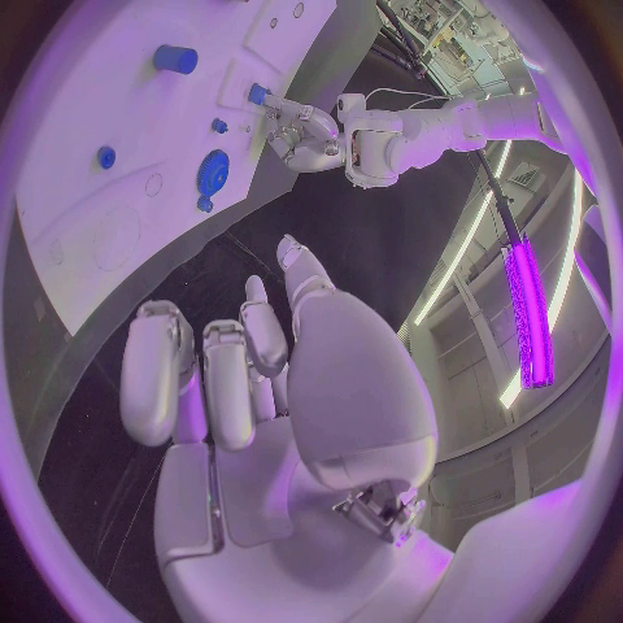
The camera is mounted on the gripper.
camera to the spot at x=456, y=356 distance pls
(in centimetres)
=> ~211.9 centimetres
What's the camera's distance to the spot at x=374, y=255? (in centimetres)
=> ~104.1 centimetres
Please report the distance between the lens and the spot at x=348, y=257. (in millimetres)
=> ~1047 millimetres
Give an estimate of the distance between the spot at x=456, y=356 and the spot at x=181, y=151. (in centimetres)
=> ~327.3 centimetres
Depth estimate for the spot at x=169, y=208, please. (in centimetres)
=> ~17.5 centimetres
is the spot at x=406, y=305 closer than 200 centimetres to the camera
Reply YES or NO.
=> YES
